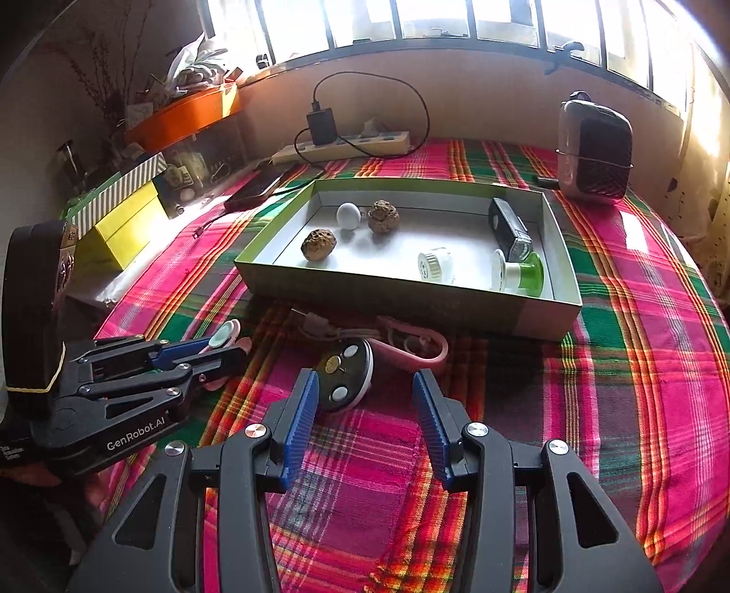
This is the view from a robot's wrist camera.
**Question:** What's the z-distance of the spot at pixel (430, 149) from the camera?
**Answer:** 424 mm.

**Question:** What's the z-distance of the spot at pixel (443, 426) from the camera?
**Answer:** 80 mm.

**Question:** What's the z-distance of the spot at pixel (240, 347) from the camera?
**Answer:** 168 mm.

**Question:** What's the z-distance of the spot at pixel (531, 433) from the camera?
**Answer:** 118 mm.

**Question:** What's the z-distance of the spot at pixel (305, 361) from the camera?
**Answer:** 174 mm.

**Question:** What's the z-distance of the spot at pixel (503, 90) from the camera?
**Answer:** 358 mm.

